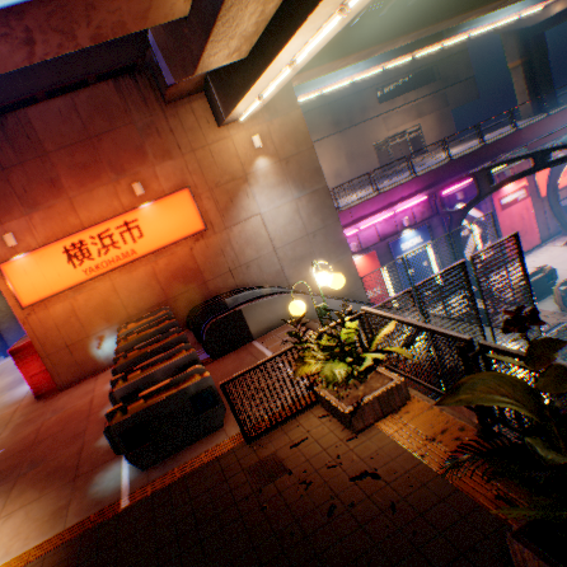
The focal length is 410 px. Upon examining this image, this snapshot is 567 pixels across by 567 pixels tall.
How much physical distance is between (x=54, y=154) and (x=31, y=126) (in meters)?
1.04

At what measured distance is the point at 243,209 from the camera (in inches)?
602

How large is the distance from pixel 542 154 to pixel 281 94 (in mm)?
10205

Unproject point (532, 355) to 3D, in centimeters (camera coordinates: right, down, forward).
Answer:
(158, 47, 275)

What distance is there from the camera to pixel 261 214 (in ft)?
51.0

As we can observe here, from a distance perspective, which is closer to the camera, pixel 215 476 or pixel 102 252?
pixel 215 476

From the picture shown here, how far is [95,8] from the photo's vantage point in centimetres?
691

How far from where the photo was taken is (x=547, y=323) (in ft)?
60.6

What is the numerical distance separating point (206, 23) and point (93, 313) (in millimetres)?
9866

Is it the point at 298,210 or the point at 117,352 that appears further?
the point at 298,210

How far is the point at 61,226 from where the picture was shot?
42.8 ft

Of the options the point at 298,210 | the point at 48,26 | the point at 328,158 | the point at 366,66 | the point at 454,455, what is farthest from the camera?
the point at 328,158

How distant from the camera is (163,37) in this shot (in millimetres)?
10724

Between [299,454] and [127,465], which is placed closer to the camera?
[299,454]

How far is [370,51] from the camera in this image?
20.9 m

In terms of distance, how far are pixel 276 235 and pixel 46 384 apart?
32.6 ft

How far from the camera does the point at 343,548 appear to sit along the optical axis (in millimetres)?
4363

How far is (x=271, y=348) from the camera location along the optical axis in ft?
33.5

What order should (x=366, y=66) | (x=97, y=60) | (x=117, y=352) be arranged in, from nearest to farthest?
(x=117, y=352) → (x=97, y=60) → (x=366, y=66)

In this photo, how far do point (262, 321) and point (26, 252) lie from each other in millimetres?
8277

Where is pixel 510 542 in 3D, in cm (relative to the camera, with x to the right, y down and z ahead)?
(186, 215, 350)

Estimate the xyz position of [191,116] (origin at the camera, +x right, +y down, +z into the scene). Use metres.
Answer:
(-3.31, -5.88, 14.26)

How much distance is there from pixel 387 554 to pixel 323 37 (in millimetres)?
9547
